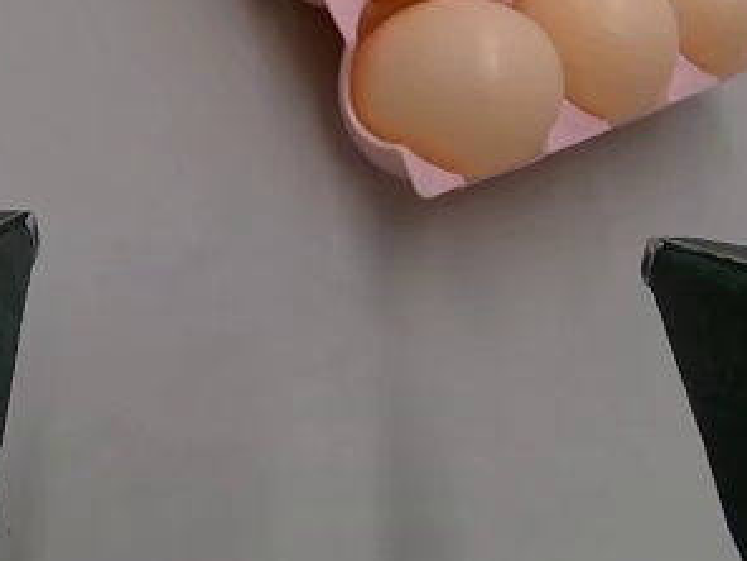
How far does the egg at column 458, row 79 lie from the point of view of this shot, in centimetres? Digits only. 20.2
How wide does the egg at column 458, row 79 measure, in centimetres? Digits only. 4.2
